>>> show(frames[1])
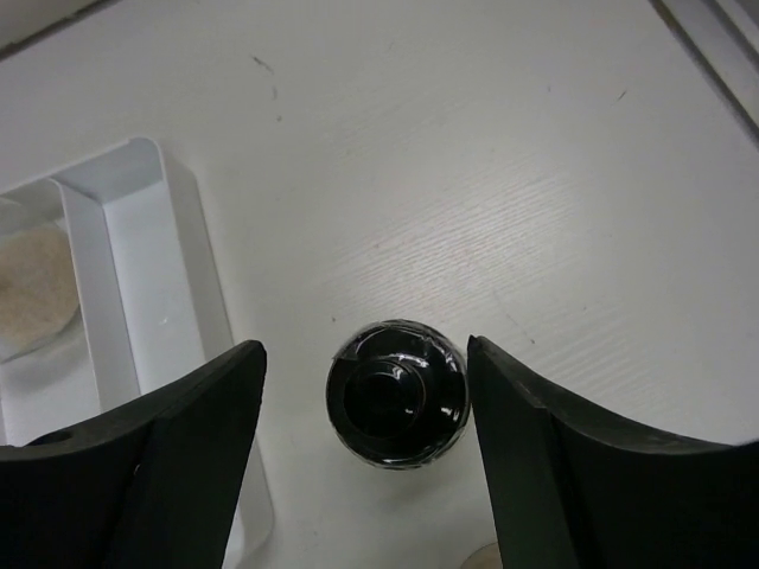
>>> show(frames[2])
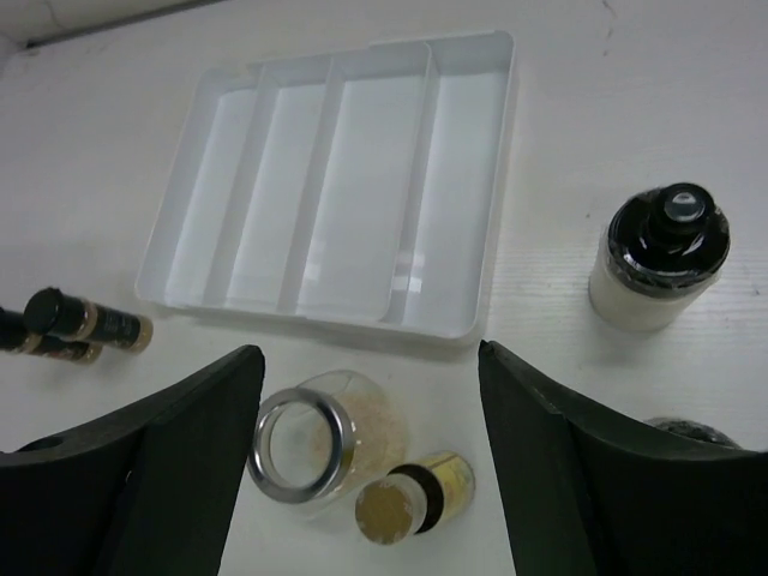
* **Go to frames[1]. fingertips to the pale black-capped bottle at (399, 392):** 1 inch
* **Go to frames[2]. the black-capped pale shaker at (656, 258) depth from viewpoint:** 10 inches
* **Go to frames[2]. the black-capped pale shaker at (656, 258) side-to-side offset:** right: 6 inches
